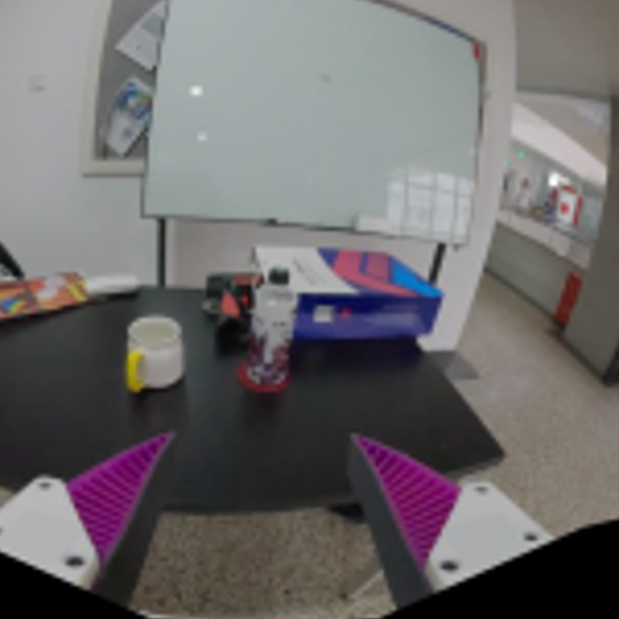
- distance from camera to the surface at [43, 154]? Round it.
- 115 centimetres.
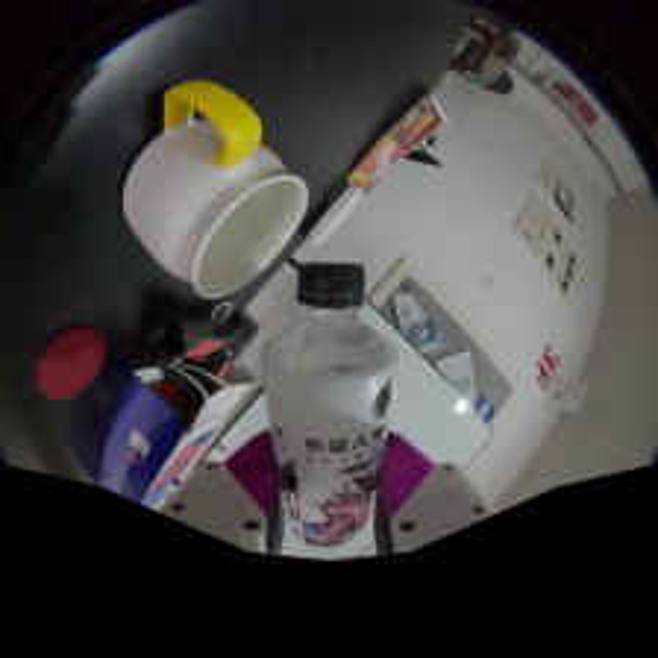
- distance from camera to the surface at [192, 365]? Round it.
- 35 centimetres.
